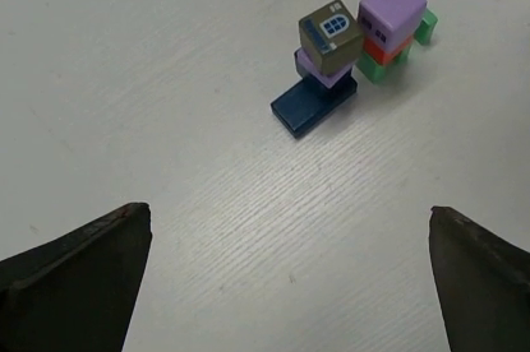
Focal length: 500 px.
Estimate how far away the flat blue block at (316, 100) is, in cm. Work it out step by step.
Physical span ~ 3.3 cm
Opposite edges: (300, 79), (328, 114)
Span in pixels = sqrt((328 - 300)**2 + (114 - 79)**2) = 45 px
Depth = focal length * physical span / span in pixels = 500 * 3.3 / 45 = 36.7 cm
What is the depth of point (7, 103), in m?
0.386
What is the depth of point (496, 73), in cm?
37.9
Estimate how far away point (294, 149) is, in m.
0.369
